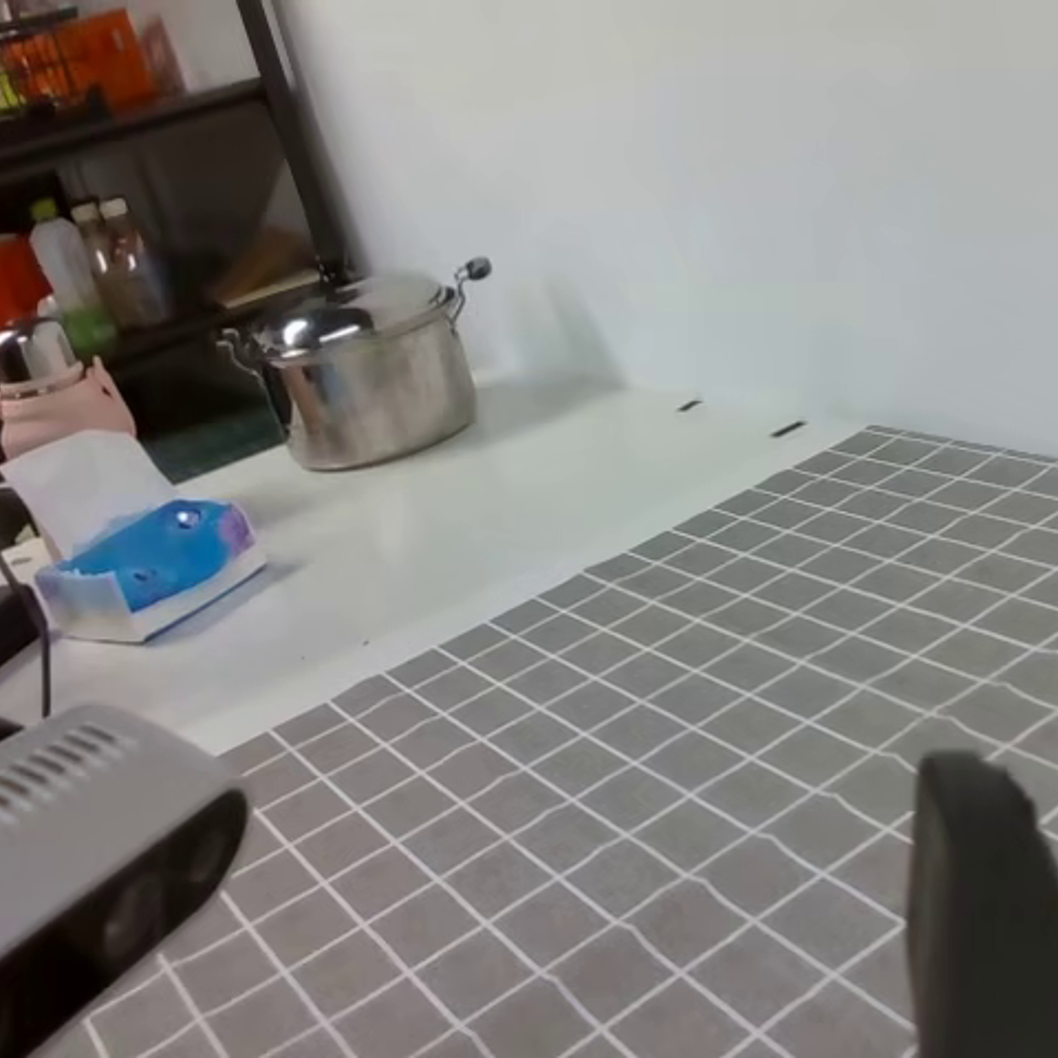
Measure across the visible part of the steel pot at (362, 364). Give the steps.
Physical size ≈ 17.5 cm
Opposite edges: (350, 286), (396, 456)
Apparent size = sqrt((396 - 350)^2 + (456 - 286)^2) = 176 px
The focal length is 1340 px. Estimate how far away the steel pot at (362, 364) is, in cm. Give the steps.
Depth = focal length * physical size / apparent size = 1340 * 17.5 / 176 = 133.2 cm
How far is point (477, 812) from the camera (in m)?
0.660
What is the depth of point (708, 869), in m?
0.577
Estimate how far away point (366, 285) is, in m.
1.333
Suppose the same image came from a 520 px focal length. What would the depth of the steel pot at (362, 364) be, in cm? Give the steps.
Depth = focal length * physical size / apparent size = 520 * 17.5 / 176 = 51.7 cm
